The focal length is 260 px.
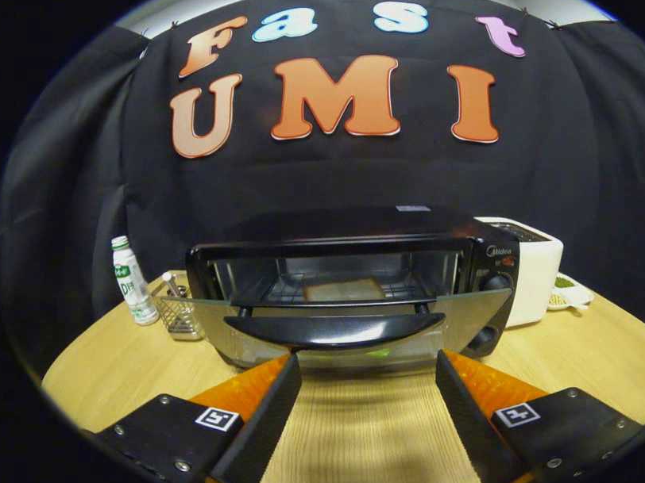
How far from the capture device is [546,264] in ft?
0.83

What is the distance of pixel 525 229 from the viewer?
1.137ft

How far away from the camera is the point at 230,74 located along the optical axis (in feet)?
2.00

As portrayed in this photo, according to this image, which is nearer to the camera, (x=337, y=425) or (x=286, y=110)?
(x=337, y=425)

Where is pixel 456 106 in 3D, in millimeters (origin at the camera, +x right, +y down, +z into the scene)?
(346, -437, 554)

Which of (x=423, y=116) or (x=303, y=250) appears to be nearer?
(x=303, y=250)

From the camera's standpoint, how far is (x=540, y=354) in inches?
8.59

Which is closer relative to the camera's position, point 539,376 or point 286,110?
point 539,376

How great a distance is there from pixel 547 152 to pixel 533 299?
626mm

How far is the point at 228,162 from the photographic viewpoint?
699 millimetres

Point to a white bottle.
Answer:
(132, 280)

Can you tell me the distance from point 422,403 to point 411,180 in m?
0.59

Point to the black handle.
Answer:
(334, 329)

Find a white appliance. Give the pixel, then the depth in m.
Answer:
[534,268], 0.260 m

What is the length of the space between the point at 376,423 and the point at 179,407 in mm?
211

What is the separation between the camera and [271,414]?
0.285ft

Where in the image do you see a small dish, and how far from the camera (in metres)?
[568, 292], 0.310 metres

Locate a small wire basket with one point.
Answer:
(179, 314)

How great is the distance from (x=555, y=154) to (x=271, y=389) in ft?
3.10

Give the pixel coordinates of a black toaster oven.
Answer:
[357,287]

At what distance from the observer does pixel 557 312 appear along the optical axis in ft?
0.94

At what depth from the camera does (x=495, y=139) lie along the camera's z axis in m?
0.56

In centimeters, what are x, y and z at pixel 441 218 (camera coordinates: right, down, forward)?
(13.8, -3.2, 28.1)
